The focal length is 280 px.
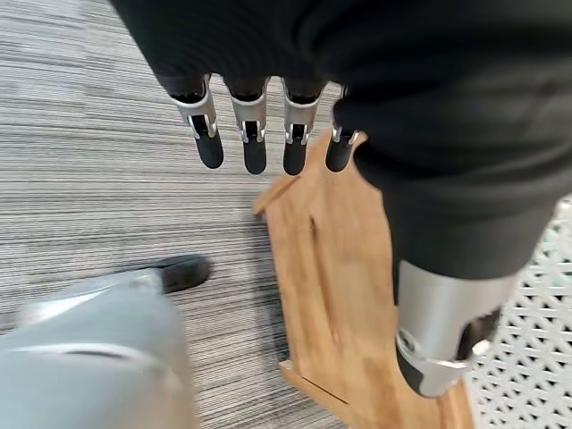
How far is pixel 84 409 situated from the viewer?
0.353ft

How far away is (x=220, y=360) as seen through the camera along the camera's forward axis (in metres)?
0.560

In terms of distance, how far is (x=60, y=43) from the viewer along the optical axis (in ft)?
1.836

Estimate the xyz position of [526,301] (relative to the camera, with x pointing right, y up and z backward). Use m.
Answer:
(0.180, -0.053, -0.214)

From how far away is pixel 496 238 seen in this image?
58 mm

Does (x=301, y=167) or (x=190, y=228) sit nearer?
(x=301, y=167)

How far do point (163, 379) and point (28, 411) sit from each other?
0.261 feet

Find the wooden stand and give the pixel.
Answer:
[332, 268]

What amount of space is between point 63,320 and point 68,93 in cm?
58.5

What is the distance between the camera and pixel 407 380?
9.6 centimetres

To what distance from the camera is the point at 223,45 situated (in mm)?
65

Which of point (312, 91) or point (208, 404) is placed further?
point (208, 404)

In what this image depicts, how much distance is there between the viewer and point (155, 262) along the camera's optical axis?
1.804 ft

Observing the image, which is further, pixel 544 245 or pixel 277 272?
pixel 277 272

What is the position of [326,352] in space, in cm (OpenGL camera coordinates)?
(5.6, -19.6, -45.5)

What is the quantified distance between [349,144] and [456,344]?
0.349 ft

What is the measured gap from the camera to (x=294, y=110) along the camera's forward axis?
0.136 meters

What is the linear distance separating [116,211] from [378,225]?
494 mm
